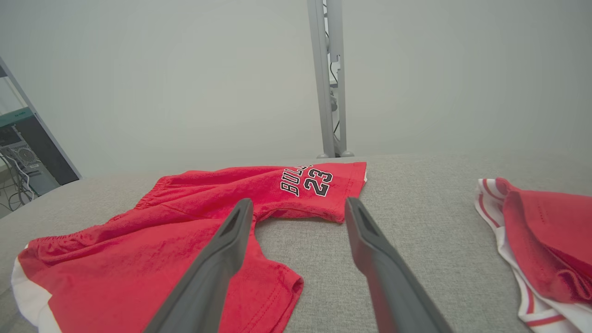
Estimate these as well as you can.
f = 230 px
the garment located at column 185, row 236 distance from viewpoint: 0.237 m
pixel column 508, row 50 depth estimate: 0.483 m
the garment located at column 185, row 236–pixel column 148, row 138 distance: 0.674 m
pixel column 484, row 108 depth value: 0.553 m
